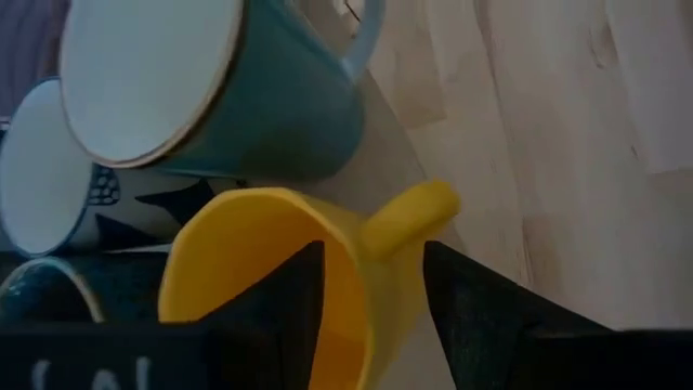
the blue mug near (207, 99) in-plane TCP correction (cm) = 5 to the left; 5 up
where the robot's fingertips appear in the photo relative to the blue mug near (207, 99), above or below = below
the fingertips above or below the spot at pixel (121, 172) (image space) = below
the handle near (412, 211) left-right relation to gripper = right
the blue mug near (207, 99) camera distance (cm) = 11
